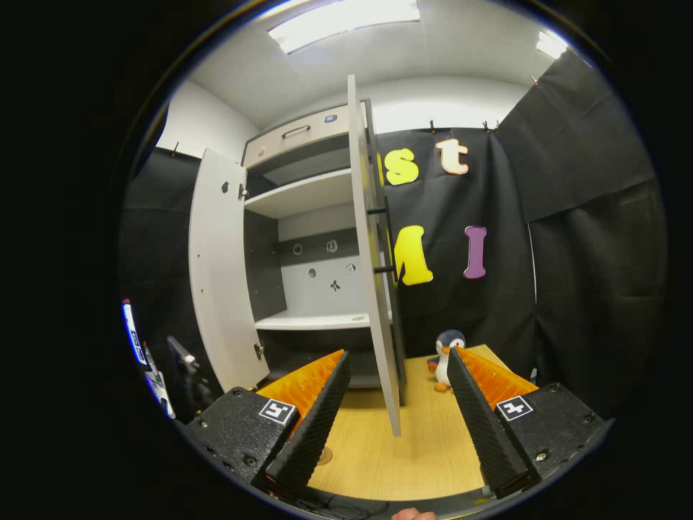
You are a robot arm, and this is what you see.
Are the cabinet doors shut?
No, the cabinet doors are open.

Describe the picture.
A fisheye view past two gripper fingers with orange parts shows an open white and grey cabinet, a penguin toy on a wooden surface, and colourful cutouts on black fabric.

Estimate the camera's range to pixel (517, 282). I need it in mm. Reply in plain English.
Relative to the camera, pixel (517, 282) sits at a depth of 838 mm.

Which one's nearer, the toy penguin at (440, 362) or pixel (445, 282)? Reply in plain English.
Checking the toy penguin at (440, 362) against pixel (445, 282), the one with less depth is the toy penguin at (440, 362).

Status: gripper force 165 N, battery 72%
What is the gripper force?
The gripper force is 165 N.

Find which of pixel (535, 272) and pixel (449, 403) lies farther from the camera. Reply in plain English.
Given pixel (535, 272) and pixel (449, 403), the farther one from the lens is pixel (535, 272).

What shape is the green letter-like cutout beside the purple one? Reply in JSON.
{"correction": "The cutout beside the purple one is yellow, not green.", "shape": "like a numeral 1"}

